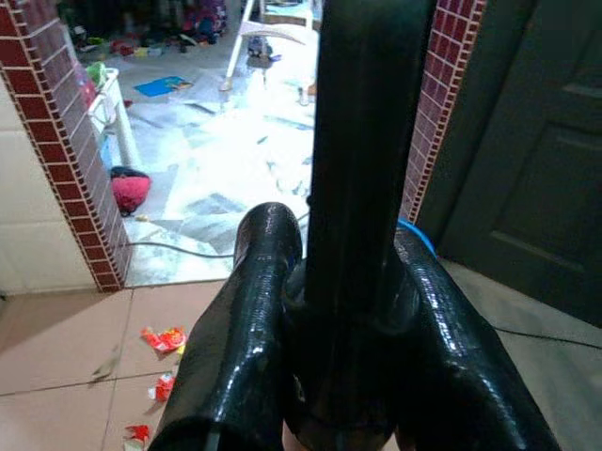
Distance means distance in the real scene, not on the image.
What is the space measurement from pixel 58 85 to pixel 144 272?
1.845 ft

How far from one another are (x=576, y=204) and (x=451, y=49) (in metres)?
0.47

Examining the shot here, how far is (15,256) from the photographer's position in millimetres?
949

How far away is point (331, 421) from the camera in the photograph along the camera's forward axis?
6.3 cm

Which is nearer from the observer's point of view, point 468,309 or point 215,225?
point 468,309

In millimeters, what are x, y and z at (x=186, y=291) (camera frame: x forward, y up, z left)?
(1079, -188, 329)

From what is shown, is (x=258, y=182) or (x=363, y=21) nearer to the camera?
(x=363, y=21)

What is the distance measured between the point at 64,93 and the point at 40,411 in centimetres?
67.5

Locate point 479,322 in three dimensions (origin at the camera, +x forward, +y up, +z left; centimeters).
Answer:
(6.1, -1.6, -2.8)

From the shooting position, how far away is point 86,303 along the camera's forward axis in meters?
1.03

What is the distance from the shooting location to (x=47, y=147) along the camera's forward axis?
772 millimetres

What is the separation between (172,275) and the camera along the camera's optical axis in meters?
1.13

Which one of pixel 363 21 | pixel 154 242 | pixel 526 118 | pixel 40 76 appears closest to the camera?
pixel 363 21

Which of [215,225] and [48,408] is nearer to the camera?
[48,408]

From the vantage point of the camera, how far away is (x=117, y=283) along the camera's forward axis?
1.05 m

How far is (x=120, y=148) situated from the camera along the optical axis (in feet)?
4.67

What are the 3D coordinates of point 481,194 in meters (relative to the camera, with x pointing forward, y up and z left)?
(1.038, 0.085, -0.483)

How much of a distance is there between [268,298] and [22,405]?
1045 mm

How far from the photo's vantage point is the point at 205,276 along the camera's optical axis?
1132 millimetres

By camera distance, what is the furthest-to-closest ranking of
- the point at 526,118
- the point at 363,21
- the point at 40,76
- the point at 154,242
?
1. the point at 154,242
2. the point at 526,118
3. the point at 40,76
4. the point at 363,21

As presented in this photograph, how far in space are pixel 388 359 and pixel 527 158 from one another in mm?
1032

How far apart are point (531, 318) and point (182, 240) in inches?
42.03

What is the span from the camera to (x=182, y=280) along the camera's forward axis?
1.12 meters
